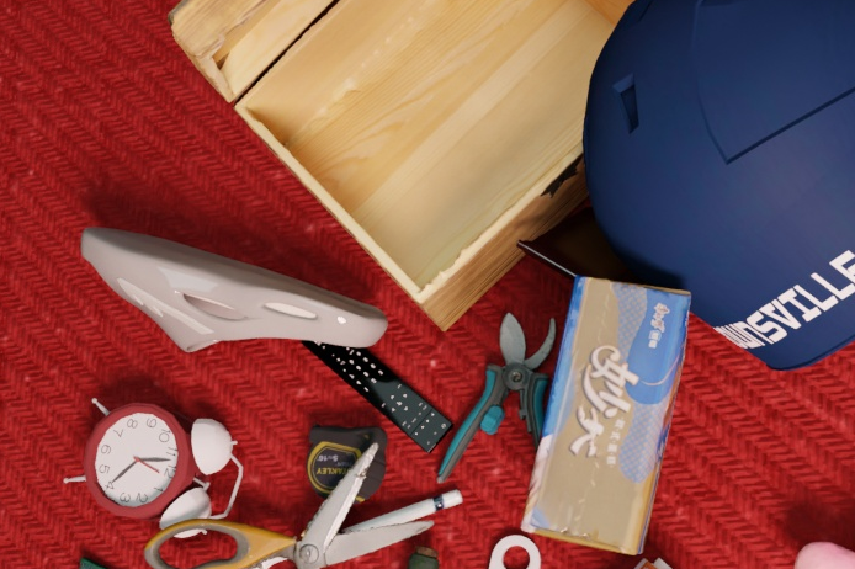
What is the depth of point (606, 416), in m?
0.701
